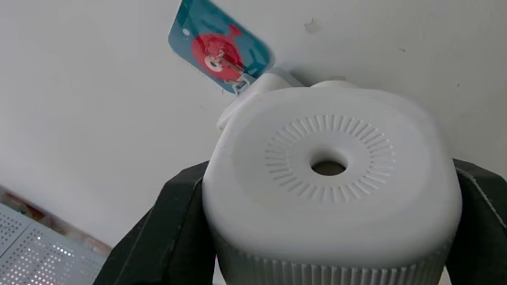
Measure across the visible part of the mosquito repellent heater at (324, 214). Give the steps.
True size ≈ 4.9 cm
Opposite edges: (204, 202), (455, 229)
Apparent size = √((455 − 204)² + (229 − 202)²) = 252 px
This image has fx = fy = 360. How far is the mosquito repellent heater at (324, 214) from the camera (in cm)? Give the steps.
Depth = focal length × true size / apparent size = 360 × 4.9 / 252 = 7.0 cm
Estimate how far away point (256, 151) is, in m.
0.08
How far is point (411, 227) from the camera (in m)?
0.07
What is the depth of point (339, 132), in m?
0.09
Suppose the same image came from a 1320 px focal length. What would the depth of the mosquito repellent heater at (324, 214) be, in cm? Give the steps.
Depth = focal length × true size / apparent size = 1320 × 4.9 / 252 = 25.7 cm
